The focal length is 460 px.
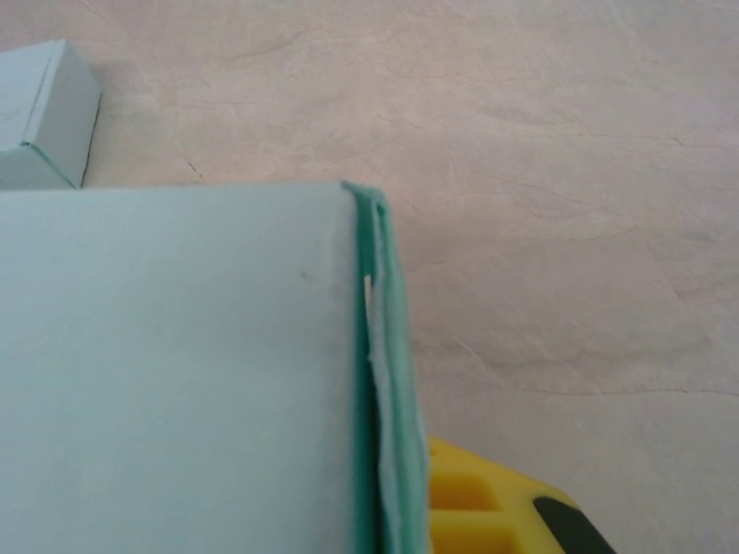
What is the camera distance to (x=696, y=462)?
0.165 meters

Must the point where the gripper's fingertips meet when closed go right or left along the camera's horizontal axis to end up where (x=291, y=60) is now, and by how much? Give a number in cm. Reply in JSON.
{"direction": "left", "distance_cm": 5.3}

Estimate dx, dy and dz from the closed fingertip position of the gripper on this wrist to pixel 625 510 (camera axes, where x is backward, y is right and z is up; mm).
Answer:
(-68, 92, -48)

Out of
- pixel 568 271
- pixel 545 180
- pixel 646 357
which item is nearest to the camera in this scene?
pixel 646 357

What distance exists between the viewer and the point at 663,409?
0.176 m

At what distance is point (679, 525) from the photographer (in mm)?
157

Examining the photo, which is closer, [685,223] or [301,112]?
[685,223]

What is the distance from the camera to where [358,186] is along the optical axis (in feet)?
0.825

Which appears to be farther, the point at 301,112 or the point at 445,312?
the point at 301,112

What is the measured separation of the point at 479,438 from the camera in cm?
18.0

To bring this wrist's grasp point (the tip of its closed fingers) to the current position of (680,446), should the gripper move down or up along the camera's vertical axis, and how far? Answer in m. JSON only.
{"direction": "down", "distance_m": 0.028}

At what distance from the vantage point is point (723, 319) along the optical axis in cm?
19.0

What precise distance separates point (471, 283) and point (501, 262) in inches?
0.72

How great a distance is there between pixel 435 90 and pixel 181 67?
0.191m

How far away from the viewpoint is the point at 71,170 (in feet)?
0.894

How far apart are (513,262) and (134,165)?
0.779 ft

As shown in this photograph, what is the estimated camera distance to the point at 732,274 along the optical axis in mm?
199

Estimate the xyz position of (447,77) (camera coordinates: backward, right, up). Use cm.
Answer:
(-28.8, 5.3, 12.8)

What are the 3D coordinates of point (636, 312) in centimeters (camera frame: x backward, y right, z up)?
(-19.6, 11.9, -1.5)

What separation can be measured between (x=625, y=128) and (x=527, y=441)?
181mm

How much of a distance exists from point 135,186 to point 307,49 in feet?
0.506

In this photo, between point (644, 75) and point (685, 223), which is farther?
point (644, 75)

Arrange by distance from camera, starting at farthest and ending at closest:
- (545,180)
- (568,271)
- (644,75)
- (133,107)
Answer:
(133,107), (644,75), (545,180), (568,271)

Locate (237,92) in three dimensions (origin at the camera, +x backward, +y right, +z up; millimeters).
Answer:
(-309, -87, 127)

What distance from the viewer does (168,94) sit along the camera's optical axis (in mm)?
319

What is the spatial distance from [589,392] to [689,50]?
22.9cm

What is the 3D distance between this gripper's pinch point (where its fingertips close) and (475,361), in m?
0.112
